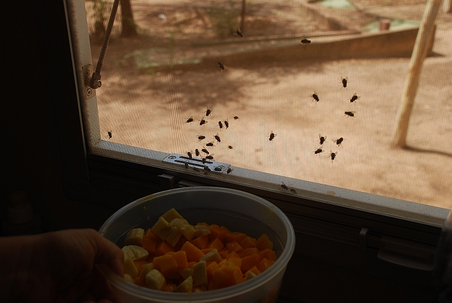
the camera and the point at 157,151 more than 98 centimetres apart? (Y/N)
N
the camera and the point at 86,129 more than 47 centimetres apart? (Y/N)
Y
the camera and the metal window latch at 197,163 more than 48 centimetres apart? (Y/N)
Y
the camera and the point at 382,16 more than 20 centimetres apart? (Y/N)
Y
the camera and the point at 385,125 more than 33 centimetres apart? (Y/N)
Y
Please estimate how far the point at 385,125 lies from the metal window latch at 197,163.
216 millimetres
